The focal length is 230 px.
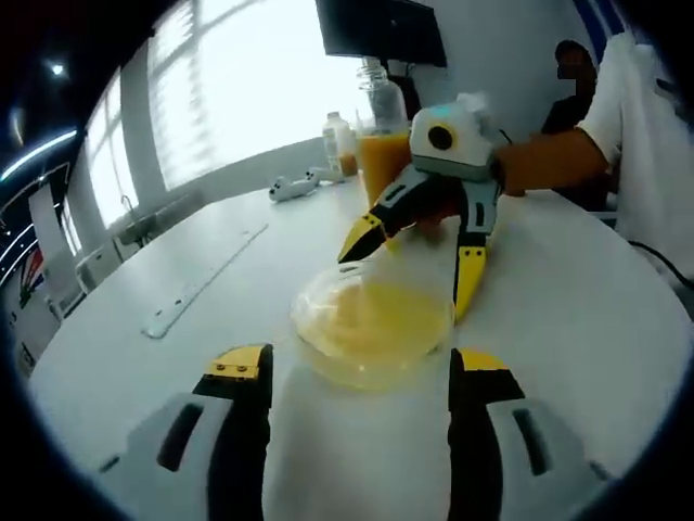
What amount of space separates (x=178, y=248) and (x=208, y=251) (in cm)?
17.2

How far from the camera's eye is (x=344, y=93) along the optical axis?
3.278 feet

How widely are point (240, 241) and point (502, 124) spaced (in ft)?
4.201

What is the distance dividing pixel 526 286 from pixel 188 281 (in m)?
0.410

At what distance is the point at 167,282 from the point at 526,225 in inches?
21.39

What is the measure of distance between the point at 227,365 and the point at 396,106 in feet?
0.917

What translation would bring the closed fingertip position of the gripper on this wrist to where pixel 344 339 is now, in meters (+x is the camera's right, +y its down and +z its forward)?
(-0.005, 0.012, 0.029)

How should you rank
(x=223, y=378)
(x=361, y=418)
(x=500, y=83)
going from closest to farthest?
(x=223, y=378) < (x=361, y=418) < (x=500, y=83)

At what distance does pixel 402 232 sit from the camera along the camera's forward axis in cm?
28.3

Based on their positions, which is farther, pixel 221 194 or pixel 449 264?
pixel 221 194

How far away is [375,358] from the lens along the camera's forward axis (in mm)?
134

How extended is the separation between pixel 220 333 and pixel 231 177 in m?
1.403

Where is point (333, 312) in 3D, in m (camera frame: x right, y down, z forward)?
(-0.017, 0.050, 0.179)

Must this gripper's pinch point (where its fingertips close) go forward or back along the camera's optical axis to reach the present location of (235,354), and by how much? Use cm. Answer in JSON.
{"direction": "back", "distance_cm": 3.5}

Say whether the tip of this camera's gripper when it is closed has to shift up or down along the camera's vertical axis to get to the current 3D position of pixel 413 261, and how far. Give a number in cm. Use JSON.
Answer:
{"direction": "up", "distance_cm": 3.9}

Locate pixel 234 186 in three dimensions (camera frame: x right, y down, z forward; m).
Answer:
(-0.774, -0.411, 1.303)

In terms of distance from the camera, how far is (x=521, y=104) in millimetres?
798

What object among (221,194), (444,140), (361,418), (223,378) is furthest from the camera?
(221,194)

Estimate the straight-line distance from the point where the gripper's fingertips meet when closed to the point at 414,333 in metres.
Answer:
0.049

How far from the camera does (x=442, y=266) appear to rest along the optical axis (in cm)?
20.6

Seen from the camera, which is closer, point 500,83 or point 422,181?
point 422,181

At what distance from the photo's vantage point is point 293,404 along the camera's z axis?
111mm

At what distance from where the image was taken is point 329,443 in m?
0.087

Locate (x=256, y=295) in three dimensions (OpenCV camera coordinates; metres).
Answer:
(-0.100, 0.047, 0.217)

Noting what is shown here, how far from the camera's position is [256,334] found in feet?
0.550

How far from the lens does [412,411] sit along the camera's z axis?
0.097 meters

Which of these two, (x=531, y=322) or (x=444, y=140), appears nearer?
(x=531, y=322)
